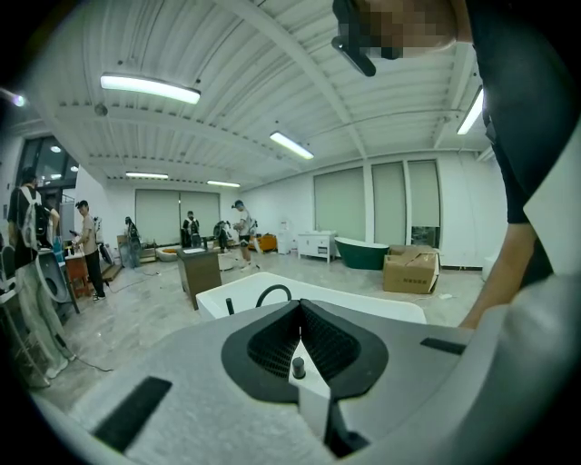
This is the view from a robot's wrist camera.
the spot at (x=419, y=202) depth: 2.5 metres
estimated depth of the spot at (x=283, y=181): 4.7 metres
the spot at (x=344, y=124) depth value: 1.8 metres
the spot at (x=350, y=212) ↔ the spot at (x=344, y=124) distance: 2.3 metres
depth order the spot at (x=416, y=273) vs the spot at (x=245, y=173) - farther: the spot at (x=245, y=173)
